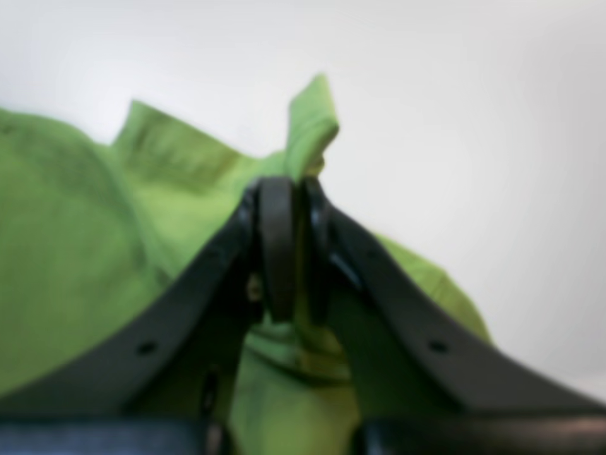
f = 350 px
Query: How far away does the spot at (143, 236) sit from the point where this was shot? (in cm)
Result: It's about 14.6 centimetres away.
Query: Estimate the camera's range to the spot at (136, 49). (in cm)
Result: I'd say 17.9 centimetres.
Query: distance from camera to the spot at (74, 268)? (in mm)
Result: That's 143 millimetres.
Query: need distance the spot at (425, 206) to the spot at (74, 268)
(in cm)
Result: About 15.8 centimetres apart.
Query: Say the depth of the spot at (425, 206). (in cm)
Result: The camera is 16.5 centimetres from the spot at (425, 206).
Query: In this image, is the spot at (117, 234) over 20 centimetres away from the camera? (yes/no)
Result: No.
